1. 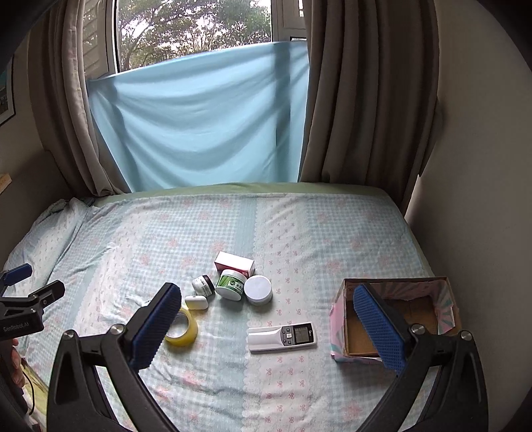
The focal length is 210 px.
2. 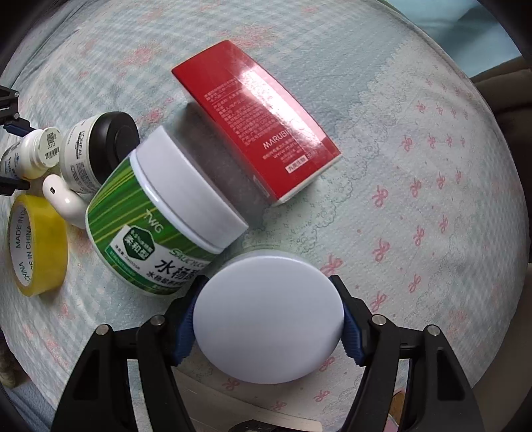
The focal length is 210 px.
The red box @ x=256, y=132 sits 8.9 centimeters from the camera.
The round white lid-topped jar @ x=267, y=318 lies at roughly 8.0 centimeters from the camera.
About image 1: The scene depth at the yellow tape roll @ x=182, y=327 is 44.8 centimeters.
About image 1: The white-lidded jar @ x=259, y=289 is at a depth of 48.7 centimeters.
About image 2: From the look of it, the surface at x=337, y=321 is 8.2 centimeters from the camera.
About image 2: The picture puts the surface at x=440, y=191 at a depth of 13.3 centimeters.
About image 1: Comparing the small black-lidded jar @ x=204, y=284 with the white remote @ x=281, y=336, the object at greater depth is the small black-lidded jar.
